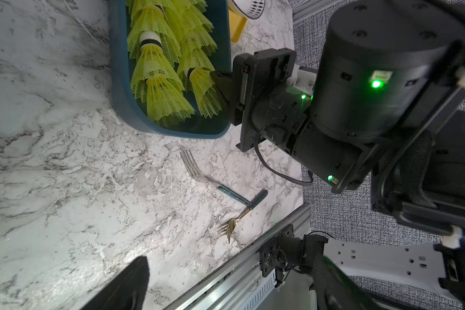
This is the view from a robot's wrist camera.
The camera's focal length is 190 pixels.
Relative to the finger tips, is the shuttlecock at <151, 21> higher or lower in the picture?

higher

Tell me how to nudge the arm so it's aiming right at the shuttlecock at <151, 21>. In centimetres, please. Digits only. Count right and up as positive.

(-9.1, 12.1)

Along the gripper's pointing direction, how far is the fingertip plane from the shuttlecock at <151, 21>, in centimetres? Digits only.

21.0

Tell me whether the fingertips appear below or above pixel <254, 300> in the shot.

above

